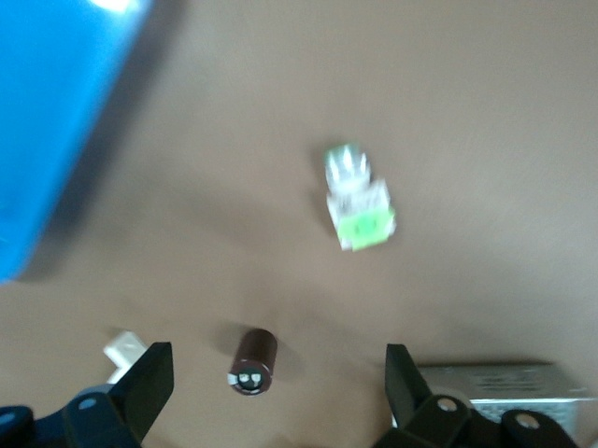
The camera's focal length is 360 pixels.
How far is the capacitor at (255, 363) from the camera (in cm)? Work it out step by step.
Physical size ≈ 4.8 cm
Edge pixels: (244, 394), (267, 331)
Size in pixels = √((267 - 244)² + (394 - 331)²) = 67 px
Distance = focal length × physical size / size in pixels = 360 × 4.8 / 67 = 25.8 cm
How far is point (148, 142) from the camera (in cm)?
24.5
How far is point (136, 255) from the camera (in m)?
0.266
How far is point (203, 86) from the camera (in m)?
0.235
